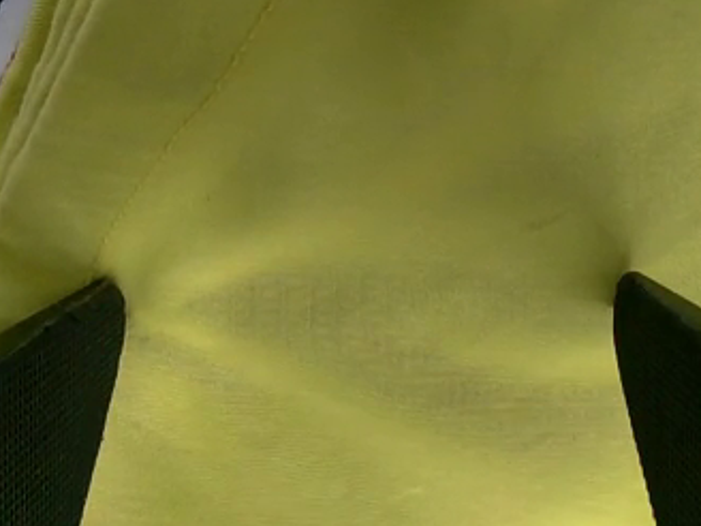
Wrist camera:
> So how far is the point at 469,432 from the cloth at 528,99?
approximately 7.4 centimeters
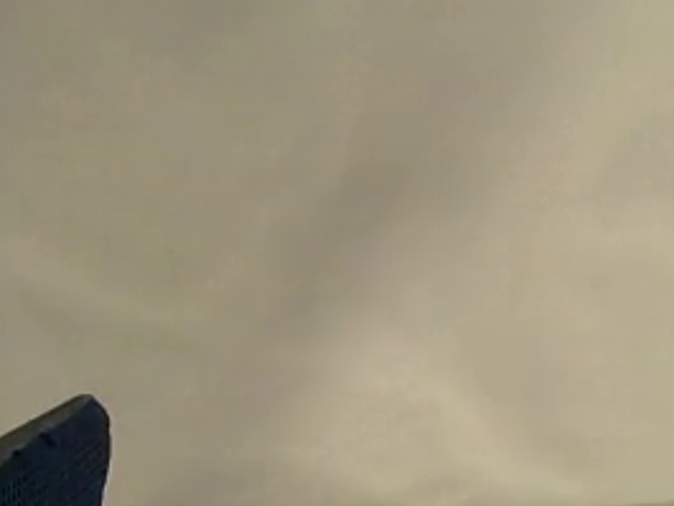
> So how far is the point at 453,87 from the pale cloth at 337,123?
approximately 3.4 centimeters
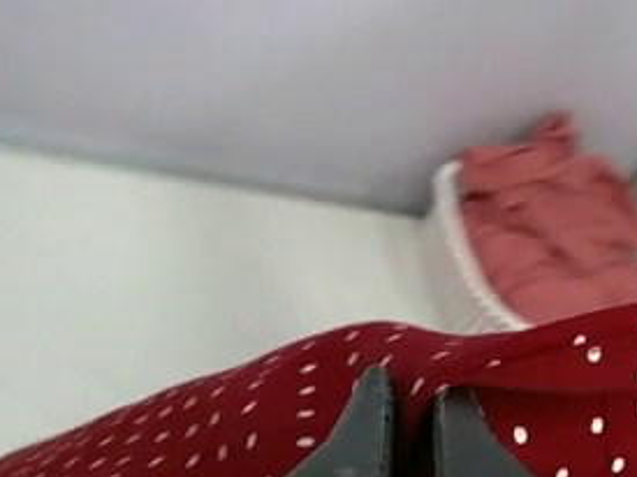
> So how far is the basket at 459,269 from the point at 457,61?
approximately 20.5 centimeters
